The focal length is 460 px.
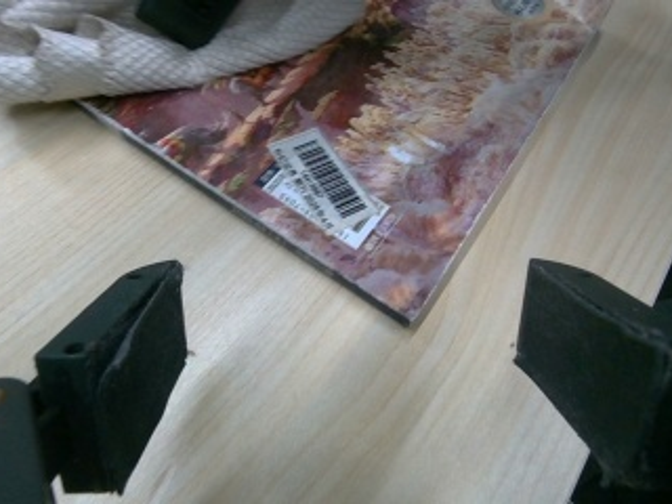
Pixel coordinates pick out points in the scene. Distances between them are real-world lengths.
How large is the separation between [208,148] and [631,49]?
7.55 inches

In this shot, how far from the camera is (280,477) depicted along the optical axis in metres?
0.109

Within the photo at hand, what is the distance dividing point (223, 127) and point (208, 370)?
80mm

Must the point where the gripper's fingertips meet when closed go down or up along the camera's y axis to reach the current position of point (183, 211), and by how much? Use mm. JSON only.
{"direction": "up", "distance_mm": 20}

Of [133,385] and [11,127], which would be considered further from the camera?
[11,127]

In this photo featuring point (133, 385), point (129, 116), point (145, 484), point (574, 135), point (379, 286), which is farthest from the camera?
point (574, 135)

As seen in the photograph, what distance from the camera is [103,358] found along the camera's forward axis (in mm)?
64

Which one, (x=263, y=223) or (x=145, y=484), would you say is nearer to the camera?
(x=145, y=484)

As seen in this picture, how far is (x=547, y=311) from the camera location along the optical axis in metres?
0.085

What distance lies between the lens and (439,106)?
0.167m

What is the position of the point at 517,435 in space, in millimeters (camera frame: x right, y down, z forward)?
(47, 48, 120)

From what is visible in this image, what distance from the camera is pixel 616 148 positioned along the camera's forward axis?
0.575 feet

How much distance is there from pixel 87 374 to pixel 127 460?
0.76 inches

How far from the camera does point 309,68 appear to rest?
0.558 ft

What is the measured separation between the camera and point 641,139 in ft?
0.588

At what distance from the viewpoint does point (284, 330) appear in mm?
127

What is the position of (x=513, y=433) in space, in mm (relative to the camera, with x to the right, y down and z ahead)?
(46, 47, 120)

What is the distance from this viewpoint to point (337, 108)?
6.35 inches

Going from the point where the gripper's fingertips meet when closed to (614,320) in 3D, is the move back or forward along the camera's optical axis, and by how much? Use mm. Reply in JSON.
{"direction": "back", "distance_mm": 44}

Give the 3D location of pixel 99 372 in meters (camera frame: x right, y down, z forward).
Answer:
(-0.033, 0.017, 0.062)

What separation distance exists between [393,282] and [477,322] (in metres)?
0.028

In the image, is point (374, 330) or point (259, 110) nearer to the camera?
point (374, 330)

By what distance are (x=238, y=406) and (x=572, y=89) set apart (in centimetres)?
17.6

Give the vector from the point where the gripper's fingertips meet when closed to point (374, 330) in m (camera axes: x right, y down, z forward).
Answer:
(0.006, 0.015, 0.016)

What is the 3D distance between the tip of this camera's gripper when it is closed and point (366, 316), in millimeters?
21

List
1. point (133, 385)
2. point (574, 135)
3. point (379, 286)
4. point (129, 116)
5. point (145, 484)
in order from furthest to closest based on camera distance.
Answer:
point (574, 135)
point (129, 116)
point (379, 286)
point (145, 484)
point (133, 385)

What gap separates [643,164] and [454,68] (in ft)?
0.258
